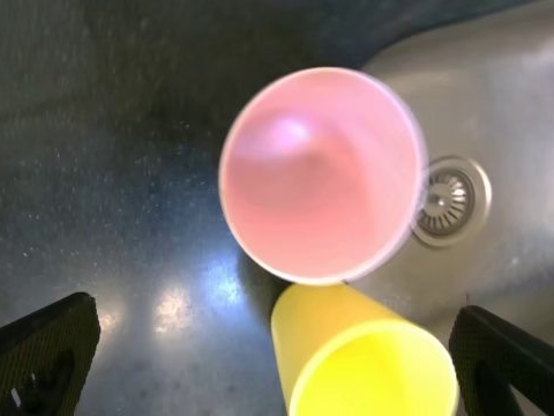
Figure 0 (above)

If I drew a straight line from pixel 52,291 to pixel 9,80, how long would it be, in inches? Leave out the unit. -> 4.4
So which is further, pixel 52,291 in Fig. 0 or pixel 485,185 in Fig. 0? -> pixel 485,185 in Fig. 0
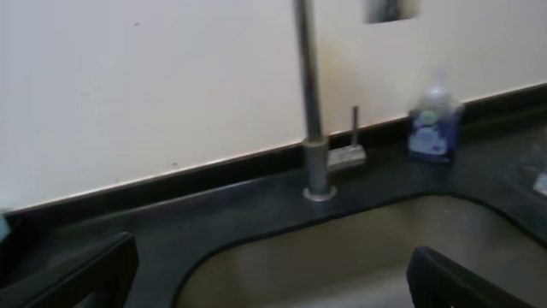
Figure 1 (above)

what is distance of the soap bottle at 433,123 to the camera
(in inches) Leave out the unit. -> 17.6
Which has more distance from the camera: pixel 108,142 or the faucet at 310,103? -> pixel 108,142
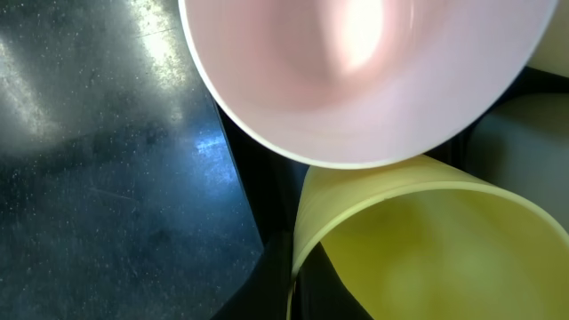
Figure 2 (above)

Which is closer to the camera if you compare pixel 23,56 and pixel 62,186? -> pixel 23,56
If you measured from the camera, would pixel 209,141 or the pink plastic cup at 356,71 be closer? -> pink plastic cup at 356,71
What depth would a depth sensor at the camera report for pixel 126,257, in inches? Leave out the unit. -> 7.4
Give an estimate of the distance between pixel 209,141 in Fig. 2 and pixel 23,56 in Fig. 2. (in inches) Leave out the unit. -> 4.1
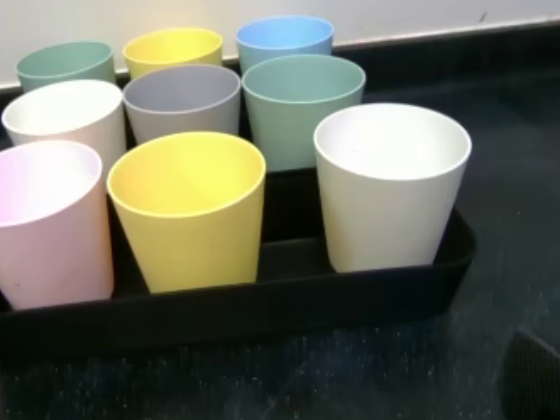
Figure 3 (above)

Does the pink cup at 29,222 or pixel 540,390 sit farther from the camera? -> pink cup at 29,222
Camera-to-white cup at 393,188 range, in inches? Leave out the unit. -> 10.0
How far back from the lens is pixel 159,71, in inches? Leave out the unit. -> 14.5
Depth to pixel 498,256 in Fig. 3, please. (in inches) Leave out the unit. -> 13.3
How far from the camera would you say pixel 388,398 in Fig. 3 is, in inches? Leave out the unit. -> 10.2
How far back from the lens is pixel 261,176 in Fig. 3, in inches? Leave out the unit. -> 10.0
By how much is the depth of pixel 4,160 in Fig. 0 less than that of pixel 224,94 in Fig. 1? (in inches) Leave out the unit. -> 10.9
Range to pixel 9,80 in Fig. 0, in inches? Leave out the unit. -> 6.9
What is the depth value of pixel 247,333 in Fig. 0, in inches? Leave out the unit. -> 8.9
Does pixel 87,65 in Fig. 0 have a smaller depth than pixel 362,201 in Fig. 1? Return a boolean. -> true
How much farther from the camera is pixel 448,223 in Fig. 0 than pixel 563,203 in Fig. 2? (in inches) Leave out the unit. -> 6.0
